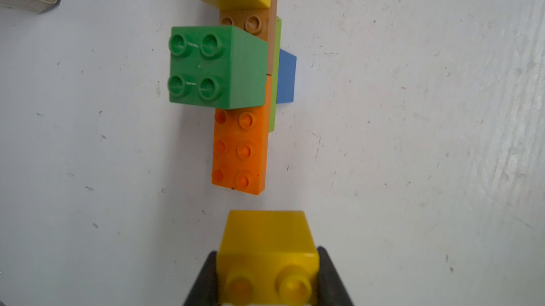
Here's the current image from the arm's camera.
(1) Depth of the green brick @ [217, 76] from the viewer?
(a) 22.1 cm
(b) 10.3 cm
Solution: b
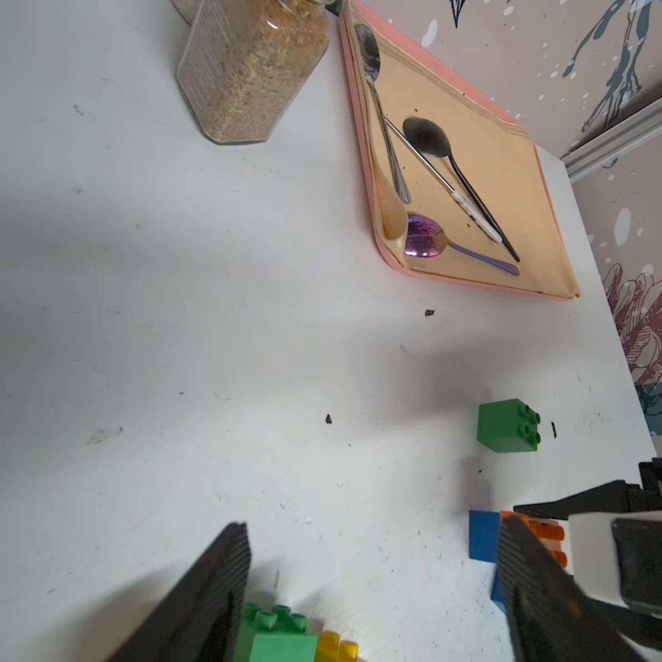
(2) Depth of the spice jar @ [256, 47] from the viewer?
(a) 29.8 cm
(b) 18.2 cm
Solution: b
